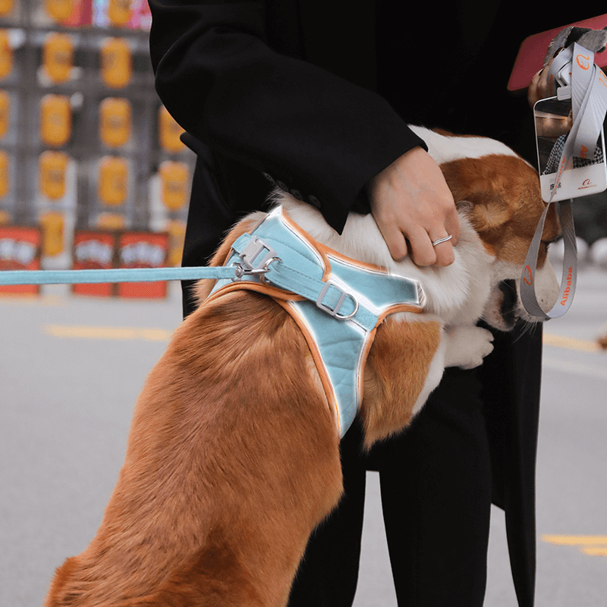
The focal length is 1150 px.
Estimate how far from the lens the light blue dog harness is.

Estimated at 113.2cm.

